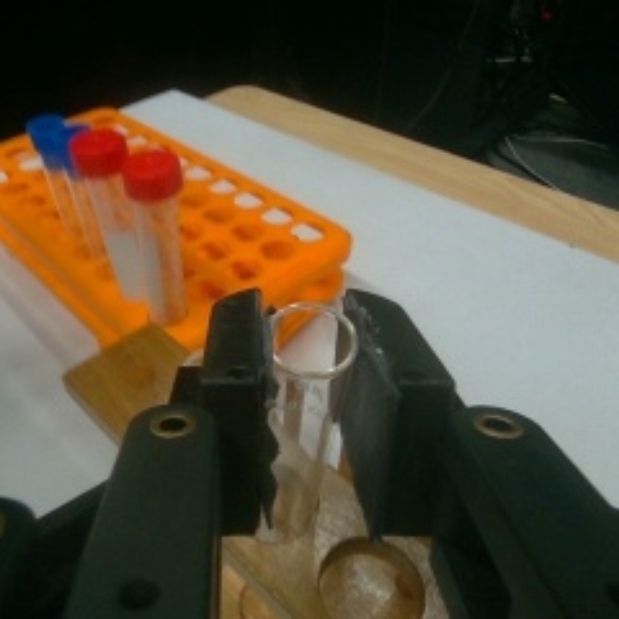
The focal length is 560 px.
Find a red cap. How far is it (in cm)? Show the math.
Pixel: (150, 168)
Edges: (125, 175), (181, 175)
Size in the image = 181 - 125 = 56 px
Real size ≈ 1.9 cm
Distance from the camera = focal length · real size / size in the image = 560 · 1.9 / 56 = 19.0 cm
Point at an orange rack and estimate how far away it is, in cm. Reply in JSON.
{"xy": [269, 246], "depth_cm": 28.3}
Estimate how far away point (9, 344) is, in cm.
30.4
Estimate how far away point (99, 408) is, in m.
0.162
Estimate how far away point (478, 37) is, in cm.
132.0
